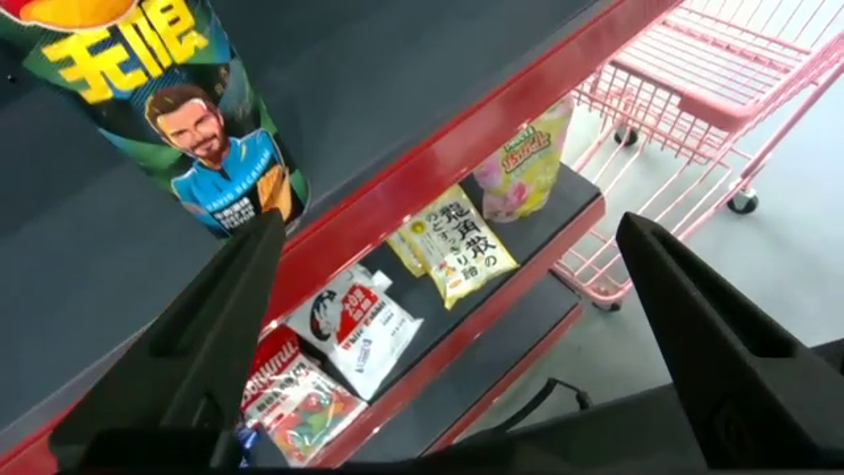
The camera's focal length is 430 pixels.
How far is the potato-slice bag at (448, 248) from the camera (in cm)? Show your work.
Real span ≈ 12.0 cm
Edge pixels: (424, 264), (486, 225)
Span in pixels = √((486 − 424)² + (264 − 225)²) = 73 px
Depth = focal length × real span / span in pixels = 430 × 12.0 / 73 = 70.7 cm
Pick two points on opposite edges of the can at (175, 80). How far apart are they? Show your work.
Real span ≈ 6.5 cm
Edge pixels: (117, 147), (222, 28)
Span in pixels = √((222 − 117)² + (147 − 28)²) = 159 px
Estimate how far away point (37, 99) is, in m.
0.372
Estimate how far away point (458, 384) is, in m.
0.981
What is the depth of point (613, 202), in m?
1.245
